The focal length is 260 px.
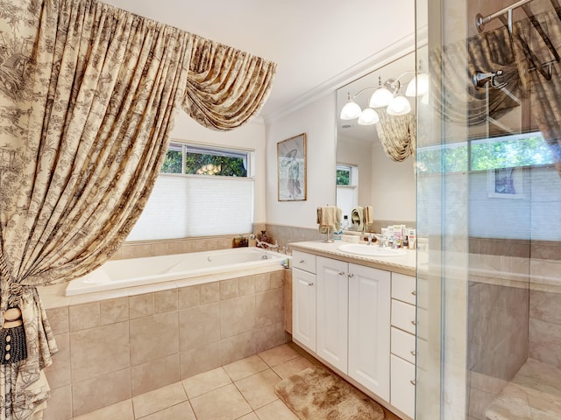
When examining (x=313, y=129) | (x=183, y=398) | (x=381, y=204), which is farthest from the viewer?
(x=313, y=129)

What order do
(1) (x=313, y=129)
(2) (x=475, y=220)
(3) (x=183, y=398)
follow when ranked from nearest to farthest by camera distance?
(2) (x=475, y=220) → (3) (x=183, y=398) → (1) (x=313, y=129)

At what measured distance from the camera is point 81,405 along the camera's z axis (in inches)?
64.6

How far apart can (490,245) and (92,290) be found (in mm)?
2261

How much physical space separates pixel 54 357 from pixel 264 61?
2.31 meters

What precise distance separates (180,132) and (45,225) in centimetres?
216

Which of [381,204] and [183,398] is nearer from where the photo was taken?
[183,398]

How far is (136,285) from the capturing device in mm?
1886

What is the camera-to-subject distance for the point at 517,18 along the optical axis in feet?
3.31

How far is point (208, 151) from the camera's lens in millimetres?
3414

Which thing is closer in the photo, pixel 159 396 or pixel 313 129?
pixel 159 396

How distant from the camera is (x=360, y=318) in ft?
5.56

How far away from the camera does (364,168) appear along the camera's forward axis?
2.34 metres

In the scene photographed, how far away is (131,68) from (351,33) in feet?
4.85

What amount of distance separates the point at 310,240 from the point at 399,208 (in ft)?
3.59

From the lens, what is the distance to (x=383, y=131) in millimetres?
2191

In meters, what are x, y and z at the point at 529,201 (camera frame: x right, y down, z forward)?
(1.17, -0.04, 1.22)

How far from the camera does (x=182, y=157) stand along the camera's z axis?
3.19m

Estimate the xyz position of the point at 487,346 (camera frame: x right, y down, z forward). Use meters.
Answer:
(0.86, 0.56, 1.07)

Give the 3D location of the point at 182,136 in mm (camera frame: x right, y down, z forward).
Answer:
(-1178, -882, 3131)

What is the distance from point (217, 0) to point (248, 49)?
1.71 ft

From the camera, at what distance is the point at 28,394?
1.20 meters

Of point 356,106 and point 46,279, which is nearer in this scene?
point 46,279
